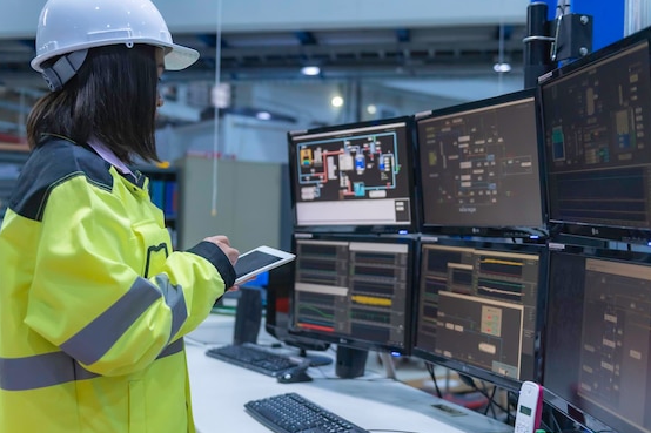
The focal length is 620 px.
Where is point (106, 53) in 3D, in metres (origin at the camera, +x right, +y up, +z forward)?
(-0.40, 0.30, 1.13)

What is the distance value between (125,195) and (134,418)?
1.31 feet

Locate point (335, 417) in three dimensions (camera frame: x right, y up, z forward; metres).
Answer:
(0.02, -0.50, 1.56)

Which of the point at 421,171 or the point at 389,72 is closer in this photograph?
the point at 421,171

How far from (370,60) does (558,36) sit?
286cm

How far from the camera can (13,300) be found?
1057 millimetres

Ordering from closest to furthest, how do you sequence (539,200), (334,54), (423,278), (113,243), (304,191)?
(113,243) → (539,200) → (423,278) → (304,191) → (334,54)

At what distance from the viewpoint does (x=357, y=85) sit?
590 cm

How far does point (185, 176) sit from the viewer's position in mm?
4376

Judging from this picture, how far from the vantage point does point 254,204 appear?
4.52 m

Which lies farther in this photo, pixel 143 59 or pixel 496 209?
pixel 496 209

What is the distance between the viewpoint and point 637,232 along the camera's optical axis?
1037 millimetres

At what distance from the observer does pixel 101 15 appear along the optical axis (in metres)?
1.13

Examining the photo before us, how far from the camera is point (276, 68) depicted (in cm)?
443

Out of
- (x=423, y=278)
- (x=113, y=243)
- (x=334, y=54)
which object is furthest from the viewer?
(x=334, y=54)

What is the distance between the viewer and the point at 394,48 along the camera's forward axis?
4.07 meters

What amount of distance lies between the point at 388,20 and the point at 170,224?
207cm

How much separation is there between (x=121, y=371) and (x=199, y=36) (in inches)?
120

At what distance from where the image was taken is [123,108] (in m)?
1.12

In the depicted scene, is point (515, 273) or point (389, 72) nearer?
point (515, 273)

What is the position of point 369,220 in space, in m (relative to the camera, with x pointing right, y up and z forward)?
(0.14, -0.01, 1.94)

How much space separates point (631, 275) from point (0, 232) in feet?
3.50

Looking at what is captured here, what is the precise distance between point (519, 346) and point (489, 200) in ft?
1.21
